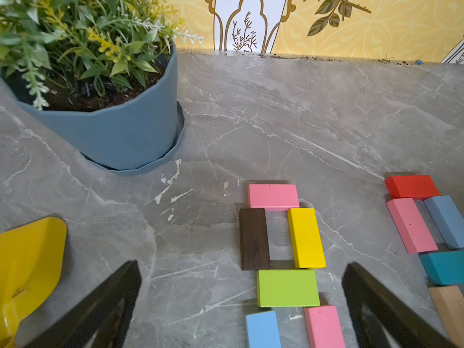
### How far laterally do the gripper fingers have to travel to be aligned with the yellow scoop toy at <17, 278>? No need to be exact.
Just about 7 inches left.

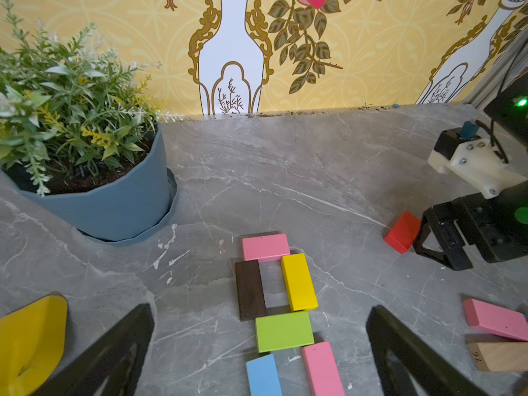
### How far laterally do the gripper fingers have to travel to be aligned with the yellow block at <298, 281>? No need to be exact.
Just about 2 inches right.

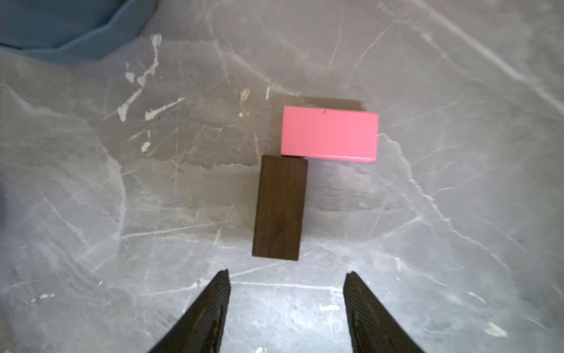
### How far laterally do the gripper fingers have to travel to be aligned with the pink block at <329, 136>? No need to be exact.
Just about 1 inch right.

